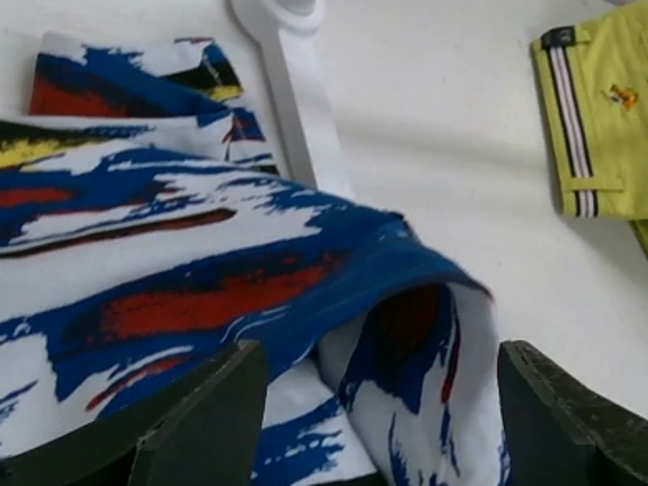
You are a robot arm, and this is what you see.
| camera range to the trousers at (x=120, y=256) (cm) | 28.9 |
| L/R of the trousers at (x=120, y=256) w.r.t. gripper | left |
